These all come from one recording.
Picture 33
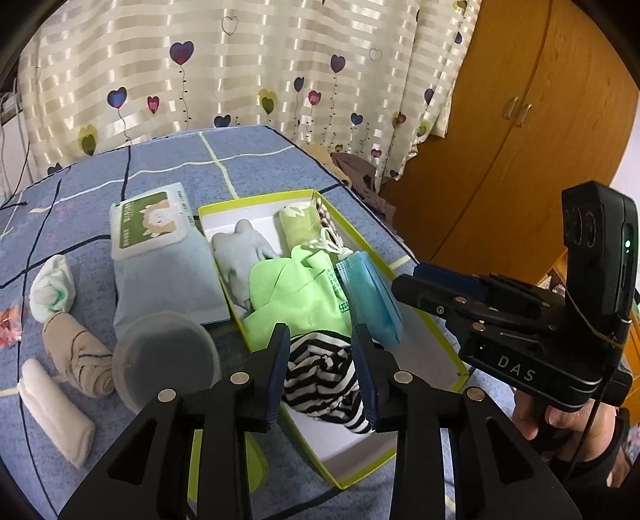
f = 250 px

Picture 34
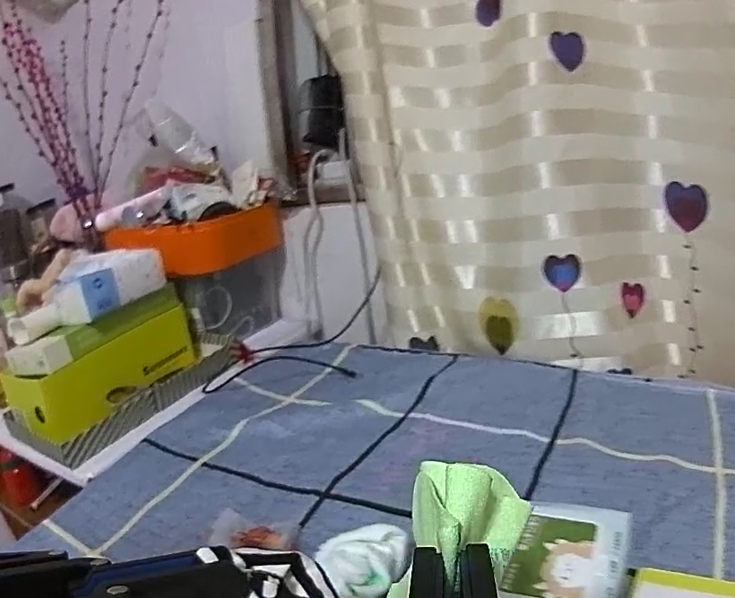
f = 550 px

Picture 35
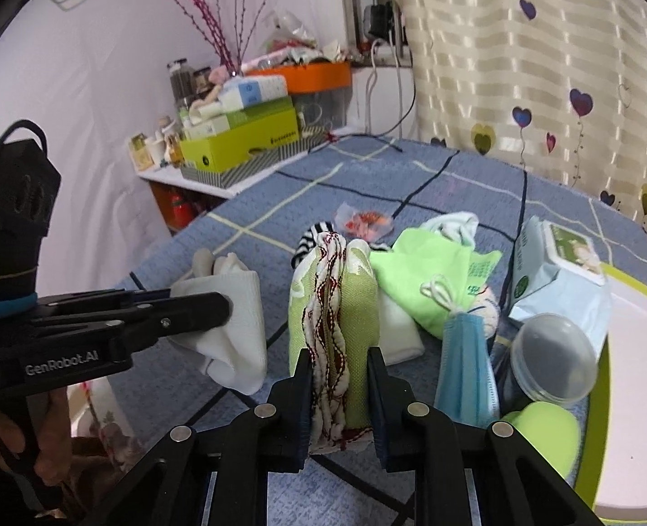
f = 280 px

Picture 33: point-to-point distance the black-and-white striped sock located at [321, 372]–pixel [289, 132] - 69.1 cm
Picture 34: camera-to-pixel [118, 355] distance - 71.0 cm
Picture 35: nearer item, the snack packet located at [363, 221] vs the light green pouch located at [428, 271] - the light green pouch
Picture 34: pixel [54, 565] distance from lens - 16.4 cm
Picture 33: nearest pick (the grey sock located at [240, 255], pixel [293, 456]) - pixel [293, 456]
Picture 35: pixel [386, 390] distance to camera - 8.5 cm
